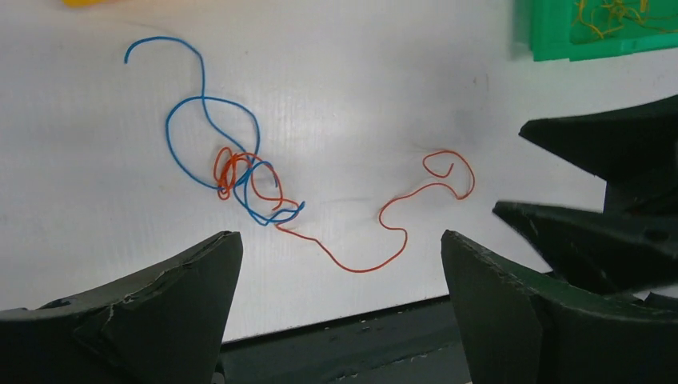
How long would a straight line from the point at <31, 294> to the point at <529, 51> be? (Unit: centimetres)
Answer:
I get 47.9cm.
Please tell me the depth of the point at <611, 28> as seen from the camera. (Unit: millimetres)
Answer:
Somewhere near 369mm.
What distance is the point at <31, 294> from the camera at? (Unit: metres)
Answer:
About 0.233m from the camera.
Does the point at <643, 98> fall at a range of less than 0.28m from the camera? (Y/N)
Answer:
N
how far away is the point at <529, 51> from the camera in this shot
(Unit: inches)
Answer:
Looks like 14.2in.
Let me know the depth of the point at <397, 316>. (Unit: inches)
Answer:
That's 14.7in.
